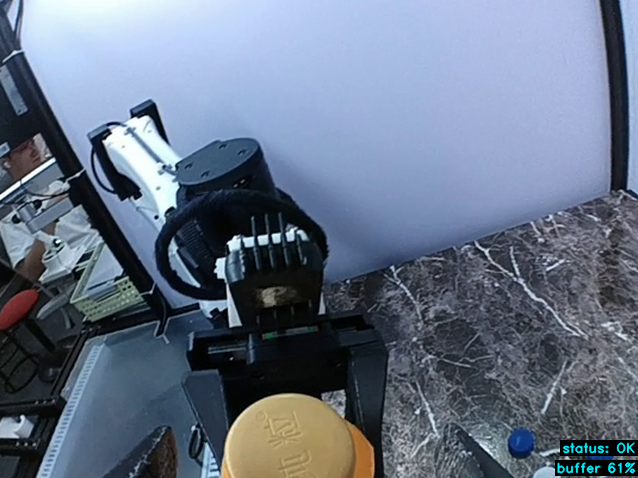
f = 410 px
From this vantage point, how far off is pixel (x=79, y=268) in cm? 115.8 cm.
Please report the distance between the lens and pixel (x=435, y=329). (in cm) 58.0 cm.
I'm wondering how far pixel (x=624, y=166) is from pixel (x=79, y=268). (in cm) 150.0 cm.
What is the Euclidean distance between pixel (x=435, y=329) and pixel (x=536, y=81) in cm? 46.0 cm.
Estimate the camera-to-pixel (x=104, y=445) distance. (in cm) 57.2 cm.
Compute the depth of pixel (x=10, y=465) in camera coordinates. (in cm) 57.1 cm.
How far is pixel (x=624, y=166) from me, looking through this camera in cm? 67.3 cm.
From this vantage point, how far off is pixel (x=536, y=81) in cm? 61.4 cm.
